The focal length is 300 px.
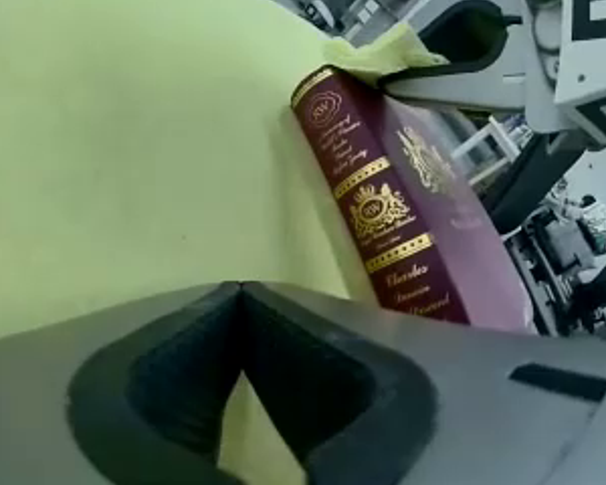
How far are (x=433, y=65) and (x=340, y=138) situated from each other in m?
0.08

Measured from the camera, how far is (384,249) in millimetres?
179

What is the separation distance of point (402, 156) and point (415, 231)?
0.176ft

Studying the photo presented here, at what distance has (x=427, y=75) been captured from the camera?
0.580 feet

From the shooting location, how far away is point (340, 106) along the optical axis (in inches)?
7.30

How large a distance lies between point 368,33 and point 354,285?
3.86 m

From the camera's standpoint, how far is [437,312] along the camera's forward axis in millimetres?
165

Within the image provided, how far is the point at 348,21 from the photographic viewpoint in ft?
10.27

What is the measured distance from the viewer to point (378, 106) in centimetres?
21.1

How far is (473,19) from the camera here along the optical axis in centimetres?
16.0

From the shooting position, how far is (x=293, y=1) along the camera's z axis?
293.4 centimetres

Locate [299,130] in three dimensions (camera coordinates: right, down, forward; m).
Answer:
(0.000, -0.078, 0.206)

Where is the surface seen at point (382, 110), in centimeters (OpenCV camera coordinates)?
(6.2, -9.3, 21.1)

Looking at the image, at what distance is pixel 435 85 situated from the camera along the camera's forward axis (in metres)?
0.17

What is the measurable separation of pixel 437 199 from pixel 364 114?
0.07 meters

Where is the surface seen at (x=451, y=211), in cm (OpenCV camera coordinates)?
(10.4, -1.7, 21.2)

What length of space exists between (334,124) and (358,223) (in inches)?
2.56
